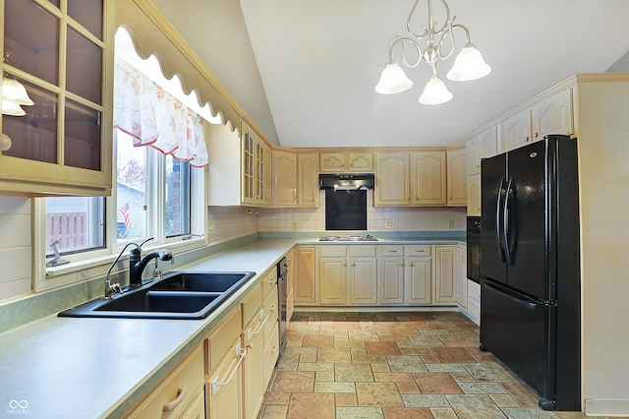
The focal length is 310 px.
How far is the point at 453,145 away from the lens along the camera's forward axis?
4.27 m

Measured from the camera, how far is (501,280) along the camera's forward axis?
2520mm

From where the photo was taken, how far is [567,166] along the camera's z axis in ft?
6.58

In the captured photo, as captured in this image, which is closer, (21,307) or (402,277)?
(21,307)

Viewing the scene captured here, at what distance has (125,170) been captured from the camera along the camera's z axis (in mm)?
1873

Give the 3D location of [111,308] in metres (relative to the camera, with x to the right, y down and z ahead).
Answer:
(-0.87, 0.42, 1.33)

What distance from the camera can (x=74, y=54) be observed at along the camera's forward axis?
882mm

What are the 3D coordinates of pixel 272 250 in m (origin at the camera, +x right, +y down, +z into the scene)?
(-0.42, 0.41, 3.10)

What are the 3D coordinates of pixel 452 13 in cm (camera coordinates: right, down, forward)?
(116, -164, 261)

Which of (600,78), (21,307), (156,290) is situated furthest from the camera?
(600,78)

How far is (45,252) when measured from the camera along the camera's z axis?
1.21 meters

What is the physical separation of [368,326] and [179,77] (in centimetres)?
313

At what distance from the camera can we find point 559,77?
3.16 m

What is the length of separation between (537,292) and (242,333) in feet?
6.39

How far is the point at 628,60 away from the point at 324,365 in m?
4.02

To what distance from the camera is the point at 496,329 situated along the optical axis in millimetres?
2609

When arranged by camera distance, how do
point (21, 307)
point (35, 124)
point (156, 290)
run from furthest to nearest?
point (156, 290) → point (21, 307) → point (35, 124)

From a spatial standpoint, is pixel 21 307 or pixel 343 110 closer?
pixel 21 307

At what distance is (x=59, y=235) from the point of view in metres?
1.38

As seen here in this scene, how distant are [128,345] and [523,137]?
2.95 m

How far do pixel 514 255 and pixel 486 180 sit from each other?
720mm

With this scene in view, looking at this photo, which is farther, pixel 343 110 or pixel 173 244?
pixel 343 110

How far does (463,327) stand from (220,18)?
3.81 meters
